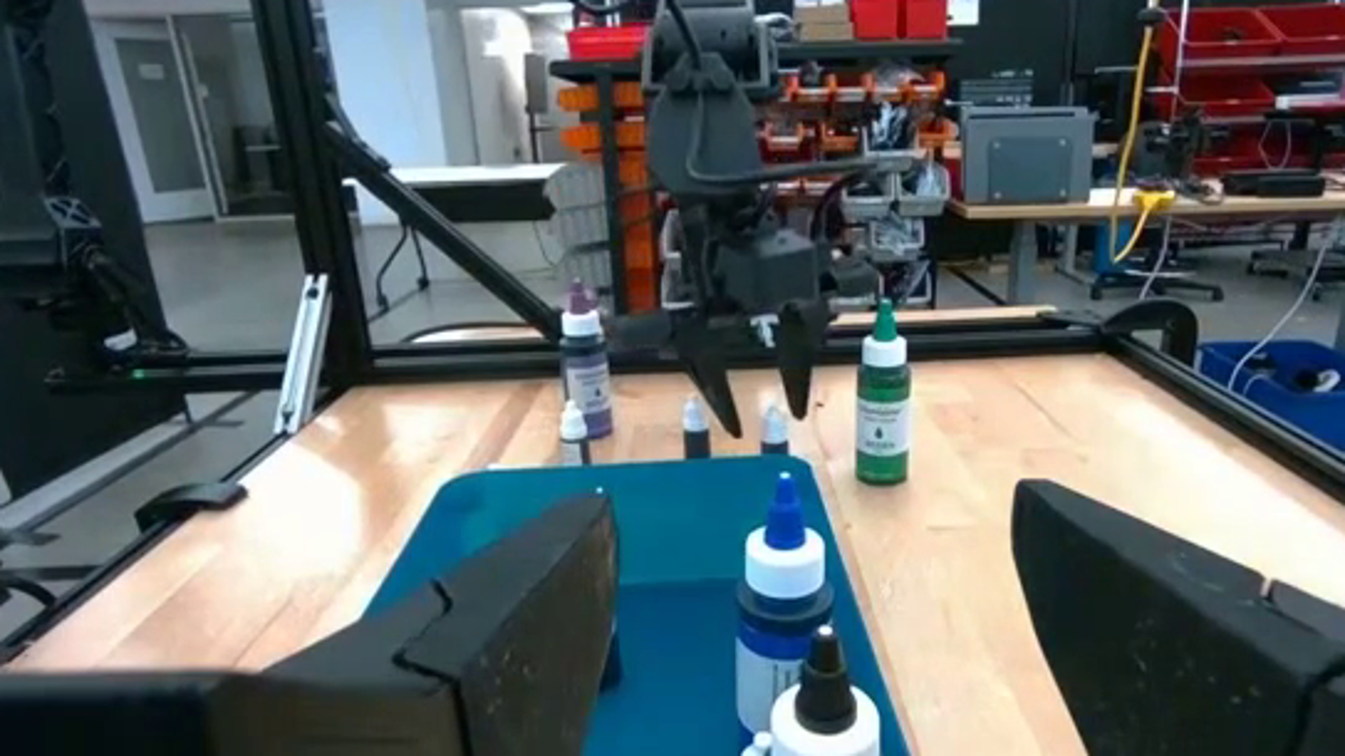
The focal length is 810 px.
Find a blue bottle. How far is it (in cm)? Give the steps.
Pixel: (783, 591)
Opposite edges: (739, 608), (831, 608)
Size in pixels = 831 - 739 = 92 px
Real size ~ 3.1 cm
Depth = focal length * real size / size in pixels = 810 * 3.1 / 92 = 27.3 cm
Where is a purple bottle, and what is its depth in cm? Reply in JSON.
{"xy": [585, 373], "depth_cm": 60.5}
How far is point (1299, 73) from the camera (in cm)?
349.9
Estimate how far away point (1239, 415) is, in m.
0.591
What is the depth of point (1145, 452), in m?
0.569
